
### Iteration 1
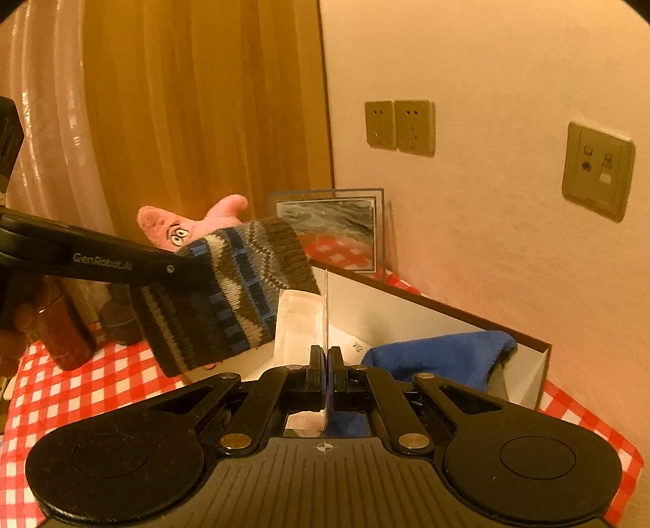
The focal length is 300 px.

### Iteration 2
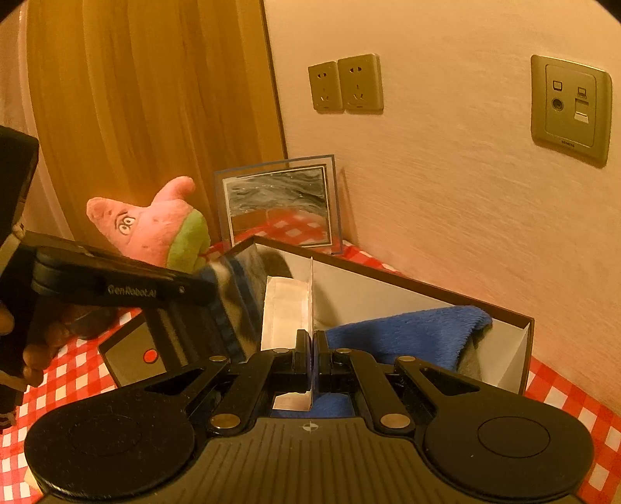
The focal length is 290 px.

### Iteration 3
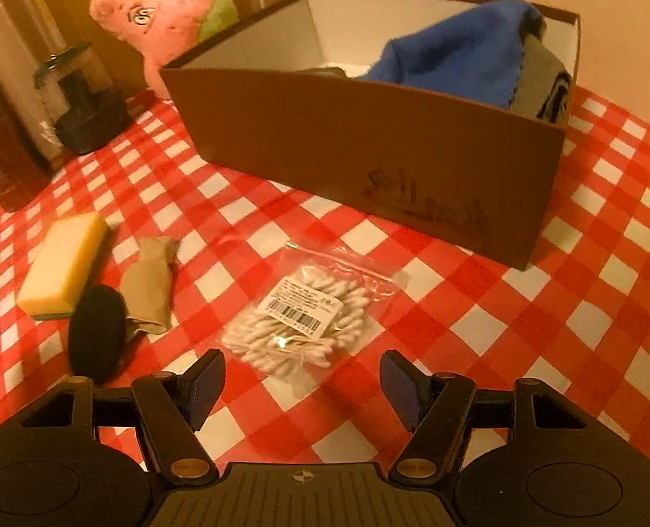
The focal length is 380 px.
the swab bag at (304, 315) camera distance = 0.231 m
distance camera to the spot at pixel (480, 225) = 0.235 m
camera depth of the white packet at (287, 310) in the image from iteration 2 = 0.159 m
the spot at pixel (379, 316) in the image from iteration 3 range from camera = 0.243 m
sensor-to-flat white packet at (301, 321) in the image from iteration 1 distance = 0.160 m
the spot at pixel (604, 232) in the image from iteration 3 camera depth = 0.242 m
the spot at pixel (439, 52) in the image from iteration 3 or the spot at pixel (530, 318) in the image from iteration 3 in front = the spot at pixel (530, 318) in the image from iteration 3
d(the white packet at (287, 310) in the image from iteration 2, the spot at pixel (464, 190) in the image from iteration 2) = 0.267 m
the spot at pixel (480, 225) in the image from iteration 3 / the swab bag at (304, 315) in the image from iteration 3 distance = 0.126 m
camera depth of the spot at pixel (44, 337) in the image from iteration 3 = 0.282 m
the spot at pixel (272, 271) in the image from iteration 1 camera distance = 0.225 m
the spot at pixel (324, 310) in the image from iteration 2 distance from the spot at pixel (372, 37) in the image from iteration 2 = 0.377 m
